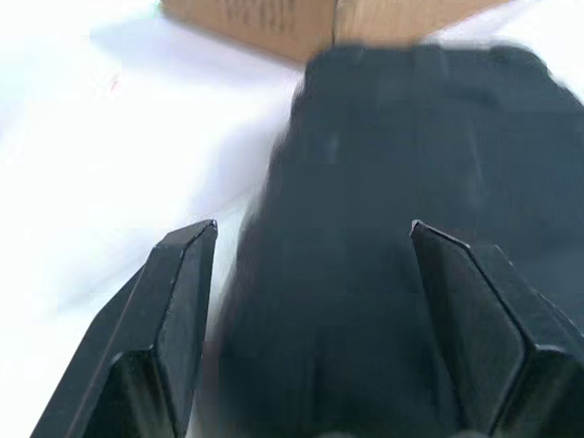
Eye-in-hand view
### The surface at column 460, row 175 is further than the surface at column 162, row 282 by how much, in cm? Digits only.
7.2

### Out of the surface at column 360, row 2 and the surface at column 509, row 376, which is closer in?
surface at column 509, row 376

### I want the one farther from the camera, the surface at column 249, row 22 or the surface at column 449, row 428.
surface at column 249, row 22

### Estimate the camera's range to the surface at column 424, row 302. In cm, please. Digits only.
9.7

